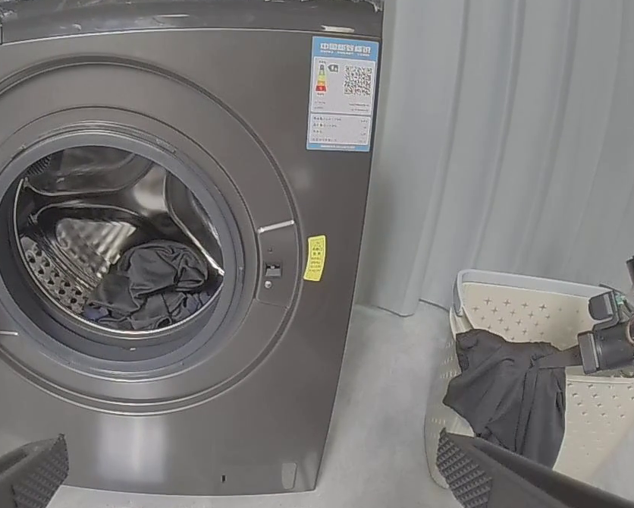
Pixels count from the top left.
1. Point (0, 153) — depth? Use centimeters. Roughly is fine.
33 centimeters or so.
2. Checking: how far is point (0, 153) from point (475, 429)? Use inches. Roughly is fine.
It's about 28 inches.
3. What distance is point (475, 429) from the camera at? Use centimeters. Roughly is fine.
That's 54 centimeters.
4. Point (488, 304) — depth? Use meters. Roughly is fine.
Maybe 0.76 meters.
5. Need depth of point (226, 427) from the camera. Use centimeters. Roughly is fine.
Roughly 54 centimeters.
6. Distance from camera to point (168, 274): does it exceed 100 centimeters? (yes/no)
No
